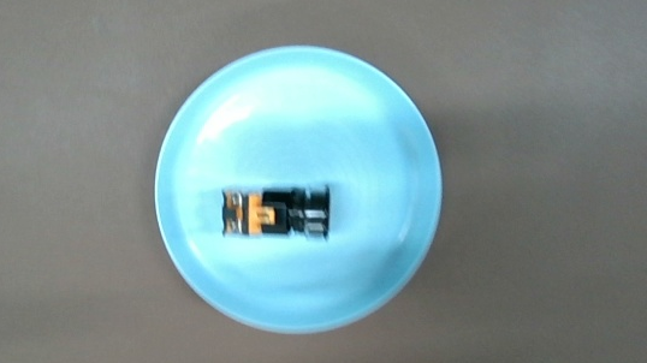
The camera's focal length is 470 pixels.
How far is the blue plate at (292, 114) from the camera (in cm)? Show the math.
Actual size ~ 18.9 cm
Opposite edges: (298, 47), (298, 332)
Size in the image = 332 - 47 = 285 px
Depth = focal length * actual size / size in the image = 470 * 18.9 / 285 = 31.2 cm
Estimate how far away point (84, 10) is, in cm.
29.6
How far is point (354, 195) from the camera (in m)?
0.316
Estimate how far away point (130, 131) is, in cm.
31.4
